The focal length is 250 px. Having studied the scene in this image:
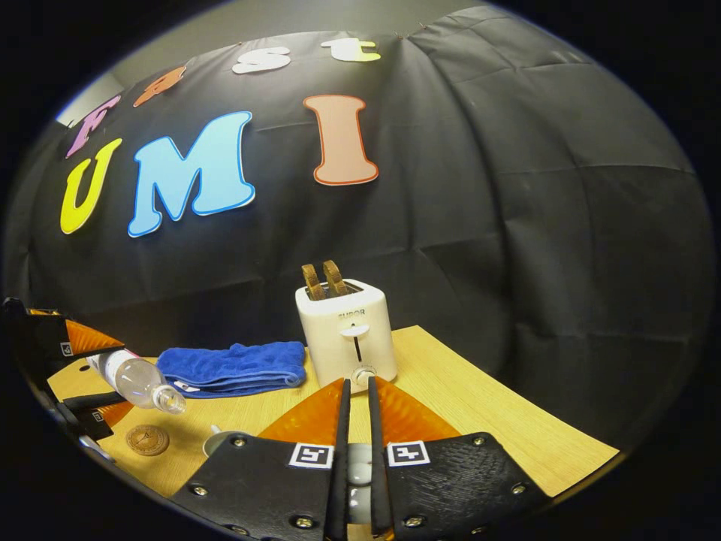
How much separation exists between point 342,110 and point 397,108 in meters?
0.169

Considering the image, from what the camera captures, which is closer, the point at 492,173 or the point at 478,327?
the point at 492,173

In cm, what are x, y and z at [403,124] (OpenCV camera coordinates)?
(12.3, -46.5, 55.1)

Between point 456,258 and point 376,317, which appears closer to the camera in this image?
point 376,317

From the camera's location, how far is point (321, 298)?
36.9cm

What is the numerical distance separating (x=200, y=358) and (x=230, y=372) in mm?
119

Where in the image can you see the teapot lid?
[358,462]

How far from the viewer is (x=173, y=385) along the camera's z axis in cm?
29.4

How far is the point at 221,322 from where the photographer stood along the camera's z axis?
460 mm

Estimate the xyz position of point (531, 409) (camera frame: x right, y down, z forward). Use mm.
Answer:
(207, 186, 186)

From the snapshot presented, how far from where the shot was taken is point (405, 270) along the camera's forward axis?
0.574 meters

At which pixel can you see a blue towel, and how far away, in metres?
[231,367], 0.363 metres

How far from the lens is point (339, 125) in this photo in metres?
0.511

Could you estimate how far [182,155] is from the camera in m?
0.396

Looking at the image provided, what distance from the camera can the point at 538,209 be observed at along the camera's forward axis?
1.215 feet

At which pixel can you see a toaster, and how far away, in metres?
[346, 334], 0.292 metres

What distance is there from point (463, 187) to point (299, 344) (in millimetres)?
550

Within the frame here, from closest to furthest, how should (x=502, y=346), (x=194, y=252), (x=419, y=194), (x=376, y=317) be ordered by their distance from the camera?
(x=376, y=317) → (x=194, y=252) → (x=502, y=346) → (x=419, y=194)

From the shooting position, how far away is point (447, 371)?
331mm

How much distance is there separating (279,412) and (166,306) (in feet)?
1.278
